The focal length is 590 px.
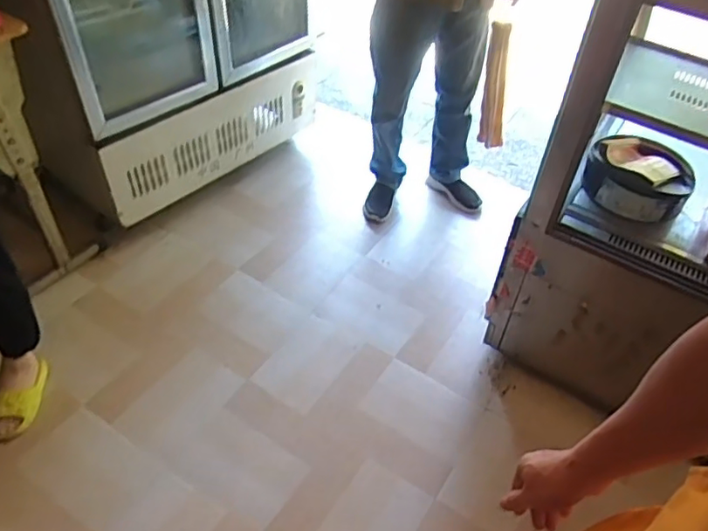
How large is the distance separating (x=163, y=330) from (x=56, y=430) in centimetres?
38.9

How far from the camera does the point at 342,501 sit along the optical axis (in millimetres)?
1482

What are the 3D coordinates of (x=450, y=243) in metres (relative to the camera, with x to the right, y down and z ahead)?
(0.358, -0.082, 2.139)

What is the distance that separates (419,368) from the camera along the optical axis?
5.819 ft

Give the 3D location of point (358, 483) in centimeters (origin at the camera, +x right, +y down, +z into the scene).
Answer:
(1.3, 56.5, 152.1)

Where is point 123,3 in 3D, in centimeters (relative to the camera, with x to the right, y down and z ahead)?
(-75.0, -85.4, 196.2)

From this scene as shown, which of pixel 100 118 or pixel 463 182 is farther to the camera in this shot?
pixel 463 182

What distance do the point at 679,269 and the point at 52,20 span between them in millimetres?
1725

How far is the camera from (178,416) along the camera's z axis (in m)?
1.673

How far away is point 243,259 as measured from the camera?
6.784 ft

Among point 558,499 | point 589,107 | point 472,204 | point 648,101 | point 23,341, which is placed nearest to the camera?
point 558,499

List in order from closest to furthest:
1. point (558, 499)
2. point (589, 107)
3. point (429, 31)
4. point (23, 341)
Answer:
point (558, 499) → point (589, 107) → point (23, 341) → point (429, 31)

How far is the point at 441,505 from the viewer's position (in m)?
1.456

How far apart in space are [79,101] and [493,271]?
4.600ft

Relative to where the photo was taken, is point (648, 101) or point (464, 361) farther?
point (464, 361)

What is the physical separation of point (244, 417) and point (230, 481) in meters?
0.176

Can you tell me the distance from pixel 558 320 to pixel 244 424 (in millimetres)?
871

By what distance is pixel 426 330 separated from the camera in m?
1.855

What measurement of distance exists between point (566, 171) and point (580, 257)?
0.737 ft

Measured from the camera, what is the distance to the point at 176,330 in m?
1.835

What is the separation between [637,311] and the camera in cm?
138.0

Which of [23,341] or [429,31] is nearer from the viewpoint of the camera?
[23,341]

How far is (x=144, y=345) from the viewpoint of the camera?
5.916 ft
